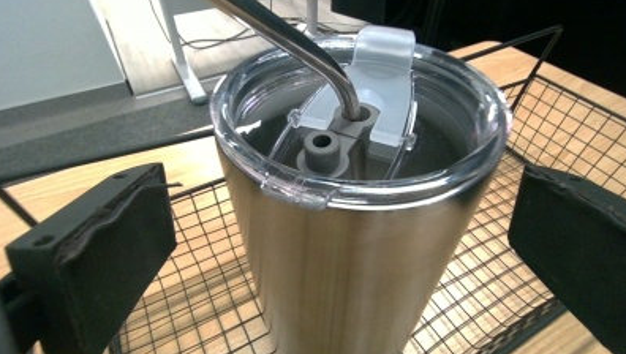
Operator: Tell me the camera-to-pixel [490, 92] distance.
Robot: 10.0 centimeters.
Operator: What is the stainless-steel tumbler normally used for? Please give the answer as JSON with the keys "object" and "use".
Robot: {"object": "stainless-steel tumbler", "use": "holding drinks"}
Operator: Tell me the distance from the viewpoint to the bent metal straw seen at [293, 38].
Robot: 8.5 centimeters.
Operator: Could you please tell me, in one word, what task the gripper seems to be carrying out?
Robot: Grasping
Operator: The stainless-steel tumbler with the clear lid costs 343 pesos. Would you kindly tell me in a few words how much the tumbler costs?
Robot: 343 pesos
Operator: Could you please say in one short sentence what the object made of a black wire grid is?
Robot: It is a wire basket.
